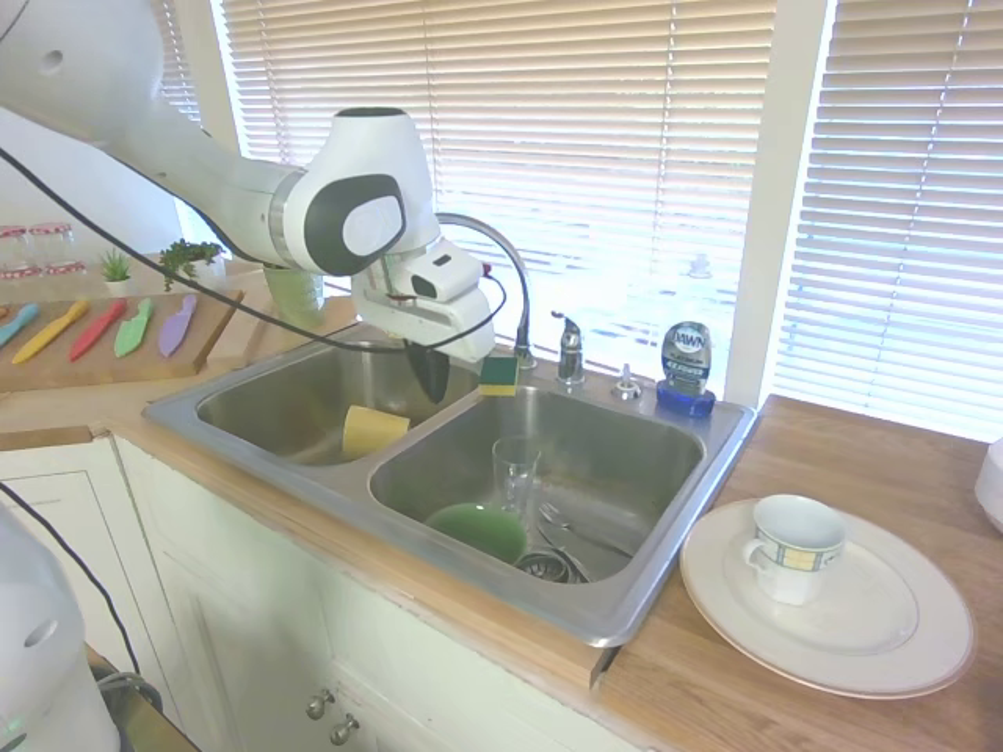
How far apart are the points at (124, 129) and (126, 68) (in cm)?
4.9
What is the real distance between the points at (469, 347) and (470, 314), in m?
0.035
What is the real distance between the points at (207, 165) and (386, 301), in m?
0.231
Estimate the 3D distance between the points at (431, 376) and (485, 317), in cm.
12.8
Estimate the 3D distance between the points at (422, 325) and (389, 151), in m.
0.190
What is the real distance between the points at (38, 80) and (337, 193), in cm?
21.1
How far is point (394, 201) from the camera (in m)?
0.550
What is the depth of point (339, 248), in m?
0.520
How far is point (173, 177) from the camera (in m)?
0.507
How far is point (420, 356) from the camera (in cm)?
73.2
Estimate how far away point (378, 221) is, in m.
0.540
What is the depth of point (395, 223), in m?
0.556
